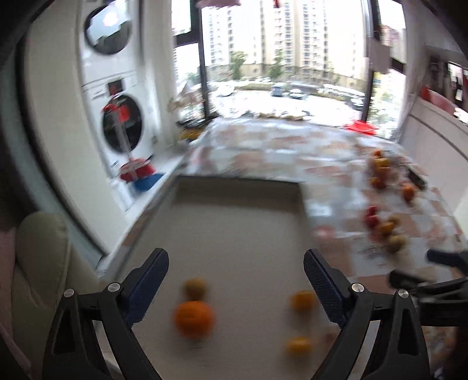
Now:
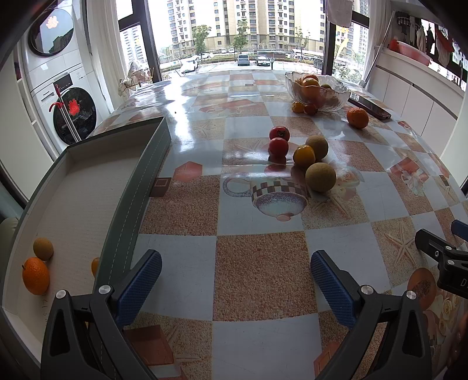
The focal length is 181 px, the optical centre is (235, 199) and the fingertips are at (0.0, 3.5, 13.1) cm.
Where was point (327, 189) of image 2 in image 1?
[397, 251]
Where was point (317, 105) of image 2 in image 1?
[384, 181]
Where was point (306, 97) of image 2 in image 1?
[377, 173]
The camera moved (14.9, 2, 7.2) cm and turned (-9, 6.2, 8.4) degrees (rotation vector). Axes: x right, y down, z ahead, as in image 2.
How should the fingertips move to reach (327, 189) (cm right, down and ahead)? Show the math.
In image 1: (397, 251)
Lens distortion: too large to triangulate
Estimated depth ≈ 14.1 cm
Right of the camera ≈ 7.8 cm
Down from the camera ≈ -0.9 cm
From the fingertips = (right, down, depth) - fingertips = (7.8, -0.9, 14.1) - (0.0, 3.5, 13.1) = (7.8, -4.4, 1.0) cm
Between the fingers? no
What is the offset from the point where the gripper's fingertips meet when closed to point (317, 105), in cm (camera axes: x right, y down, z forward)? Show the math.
In image 1: (384, 181)
Lens distortion: too large to triangulate
Estimated depth ≈ 25.1 cm
Right of the camera ≈ 13.6 cm
Down from the camera ≈ -15.7 cm
From the fingertips = (right, down, depth) - fingertips = (13.6, -15.7, 25.1) - (0.0, 3.5, 13.1) = (13.6, -19.2, 12.0) cm
Between the fingers? no
